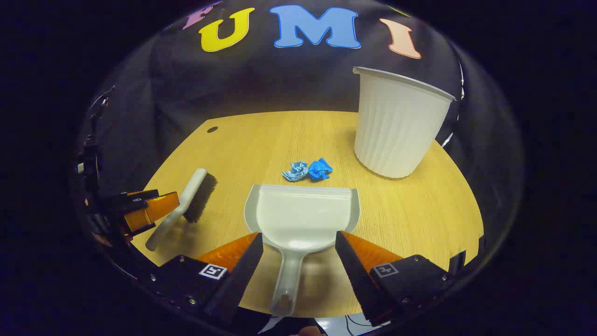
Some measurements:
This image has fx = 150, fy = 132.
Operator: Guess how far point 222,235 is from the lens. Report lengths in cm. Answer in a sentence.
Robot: It's 23.9 cm away.
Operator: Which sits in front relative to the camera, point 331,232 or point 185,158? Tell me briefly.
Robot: Point 331,232, by the look of it.
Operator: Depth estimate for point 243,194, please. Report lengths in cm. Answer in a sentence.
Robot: The depth is 31.2 cm.
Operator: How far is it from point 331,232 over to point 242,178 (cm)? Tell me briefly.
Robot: Around 24.8 cm.
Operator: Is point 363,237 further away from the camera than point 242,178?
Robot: no
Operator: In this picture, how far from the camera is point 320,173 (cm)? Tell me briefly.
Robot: Around 31.2 cm.
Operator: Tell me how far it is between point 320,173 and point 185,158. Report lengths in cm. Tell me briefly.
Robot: Around 48.5 cm.
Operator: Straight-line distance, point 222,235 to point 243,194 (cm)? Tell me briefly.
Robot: Roughly 11.4 cm in a straight line.
